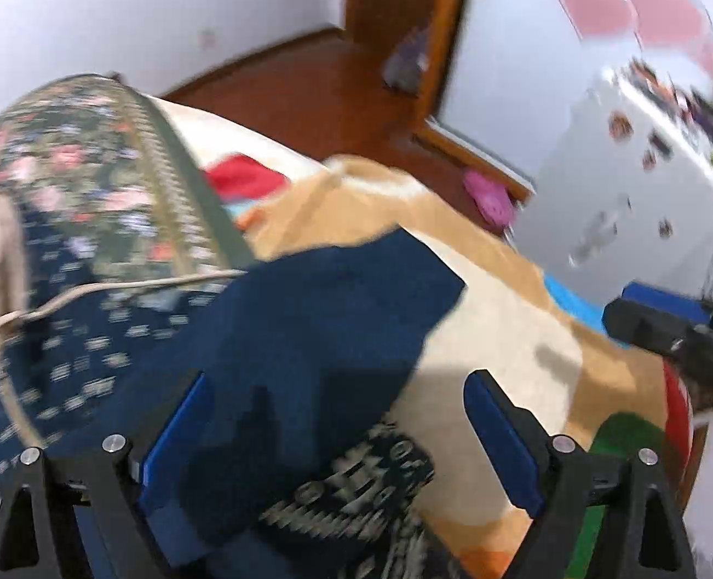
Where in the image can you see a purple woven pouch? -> Not in view
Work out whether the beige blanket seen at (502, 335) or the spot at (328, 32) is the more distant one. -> spot at (328, 32)
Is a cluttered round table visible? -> No
